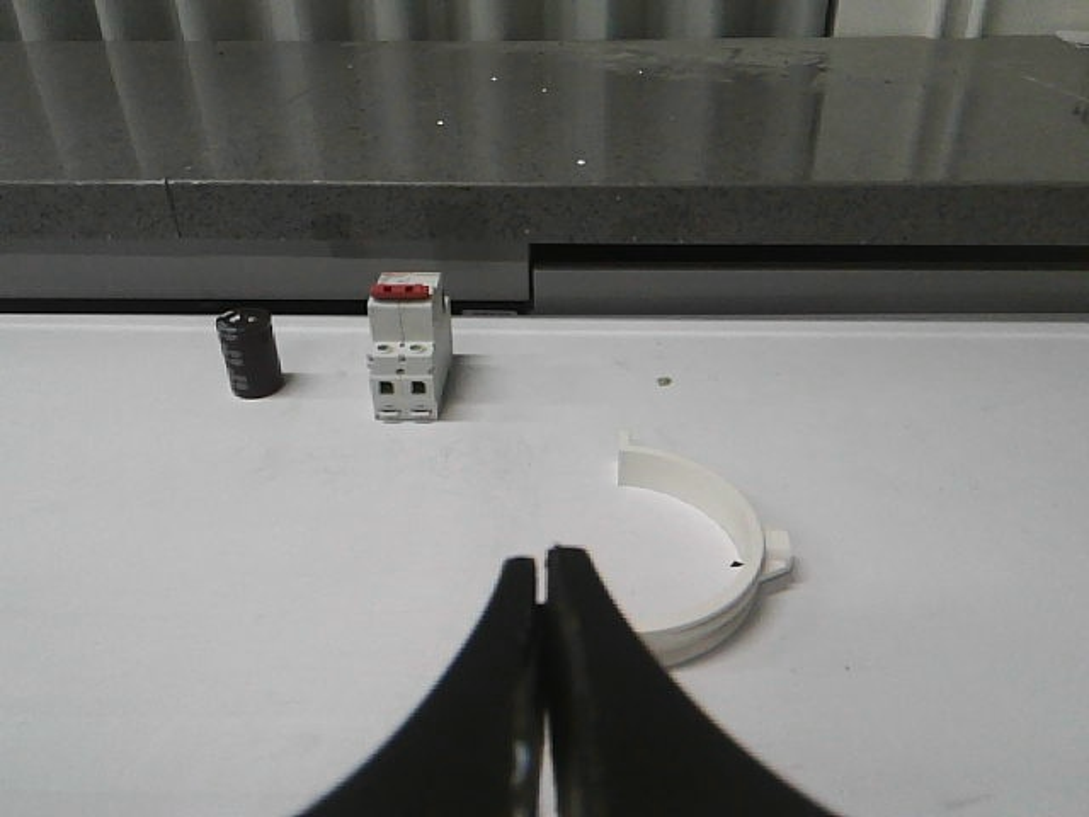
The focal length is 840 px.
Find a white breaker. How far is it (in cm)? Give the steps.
Position in the image: (410, 356)
Edges: (410, 273), (410, 419)
Span in pixels = 419 - 273 = 146 px
Real span ≈ 8.1 cm
Distance = focal length × real span / span in pixels = 840 × 8.1 / 146 = 46.6 cm
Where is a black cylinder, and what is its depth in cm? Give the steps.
Position in the image: (247, 341)
Edges: (240, 308), (259, 398)
Span in pixels = √((259 - 240)² + (398 - 308)²) = 92 px
Real span ≈ 5.3 cm
Distance = focal length × real span / span in pixels = 840 × 5.3 / 92 = 48.4 cm
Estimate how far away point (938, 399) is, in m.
0.48
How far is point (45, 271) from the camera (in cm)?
59.5
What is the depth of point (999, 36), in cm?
99.1
